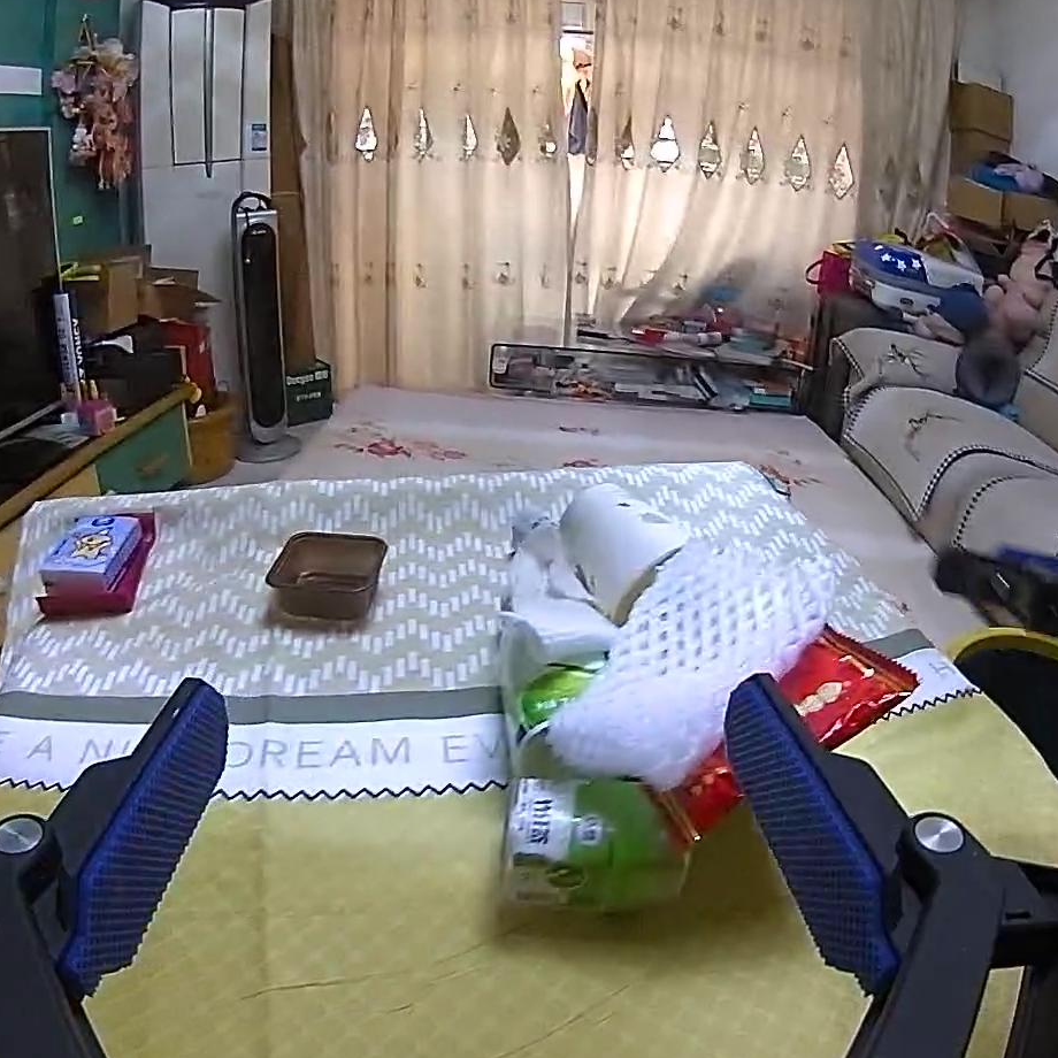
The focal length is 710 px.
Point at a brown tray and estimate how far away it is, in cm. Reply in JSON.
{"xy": [323, 574], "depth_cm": 44.6}
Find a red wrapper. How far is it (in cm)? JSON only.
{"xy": [841, 683], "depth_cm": 23.7}
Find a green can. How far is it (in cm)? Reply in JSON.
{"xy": [585, 844], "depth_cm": 23.8}
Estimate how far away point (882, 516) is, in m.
1.756
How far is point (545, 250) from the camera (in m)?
2.902
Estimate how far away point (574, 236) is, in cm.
286.6
